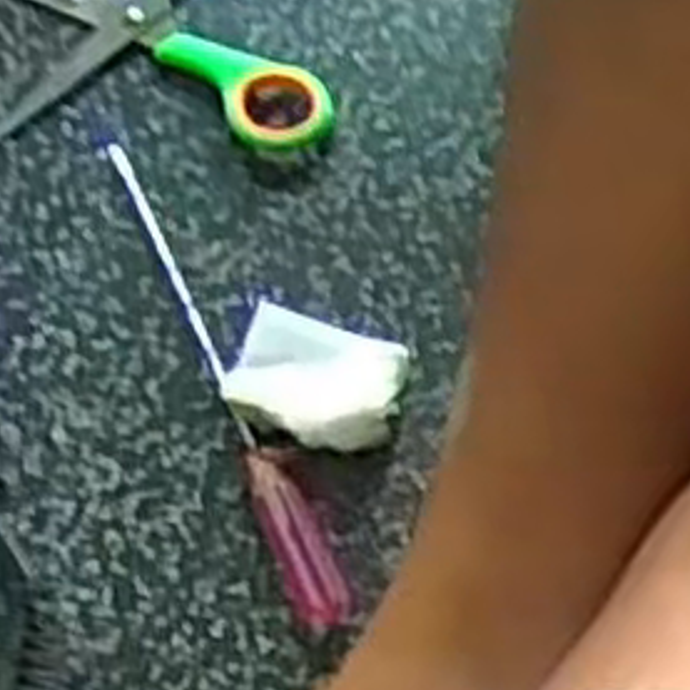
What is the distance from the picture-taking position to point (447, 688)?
461 mm

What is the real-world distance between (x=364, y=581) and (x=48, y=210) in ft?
0.547

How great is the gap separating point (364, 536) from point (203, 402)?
0.069 metres

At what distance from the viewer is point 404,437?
56.1cm

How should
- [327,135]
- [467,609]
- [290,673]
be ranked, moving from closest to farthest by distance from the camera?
[467,609], [290,673], [327,135]

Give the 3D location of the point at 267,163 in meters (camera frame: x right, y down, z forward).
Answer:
(-0.025, -0.060, 0.601)

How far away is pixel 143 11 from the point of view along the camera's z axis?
0.626 metres

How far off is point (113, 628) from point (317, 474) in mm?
78

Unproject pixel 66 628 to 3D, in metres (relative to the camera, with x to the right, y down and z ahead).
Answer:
(-0.084, 0.086, 0.546)

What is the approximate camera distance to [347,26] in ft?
2.041

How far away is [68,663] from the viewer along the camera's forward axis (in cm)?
54.1

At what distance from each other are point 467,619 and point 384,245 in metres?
0.164

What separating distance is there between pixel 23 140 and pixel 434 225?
0.142 metres

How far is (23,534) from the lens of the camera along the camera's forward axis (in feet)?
1.844

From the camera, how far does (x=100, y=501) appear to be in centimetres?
56.4

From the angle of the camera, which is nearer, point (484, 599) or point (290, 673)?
point (484, 599)

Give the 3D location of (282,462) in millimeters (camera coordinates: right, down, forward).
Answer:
(-19, 37, 556)

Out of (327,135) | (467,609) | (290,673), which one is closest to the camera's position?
(467,609)

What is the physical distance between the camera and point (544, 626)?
18.23 inches

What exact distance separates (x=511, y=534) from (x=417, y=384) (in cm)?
11.3

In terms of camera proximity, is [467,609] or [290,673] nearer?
[467,609]

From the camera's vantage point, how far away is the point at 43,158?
61.3cm
